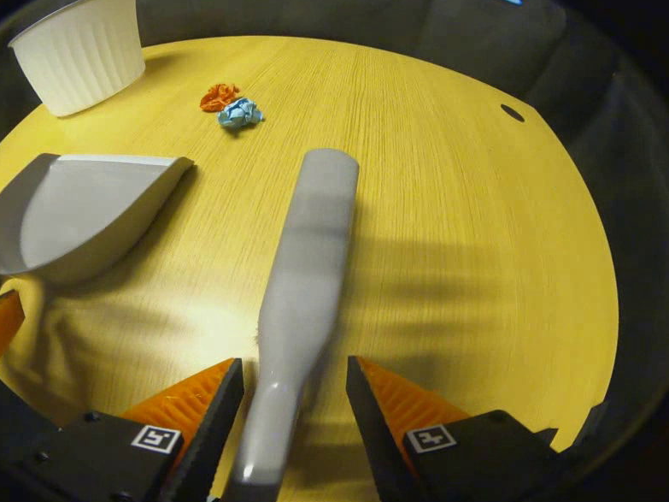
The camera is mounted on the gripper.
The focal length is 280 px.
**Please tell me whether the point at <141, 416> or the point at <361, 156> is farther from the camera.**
point at <361, 156>

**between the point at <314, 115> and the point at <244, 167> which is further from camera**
point at <314, 115>

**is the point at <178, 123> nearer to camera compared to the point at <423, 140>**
yes

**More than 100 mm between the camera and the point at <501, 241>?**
yes

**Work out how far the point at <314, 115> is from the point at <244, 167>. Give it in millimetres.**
99

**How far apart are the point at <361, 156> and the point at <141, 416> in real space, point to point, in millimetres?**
250

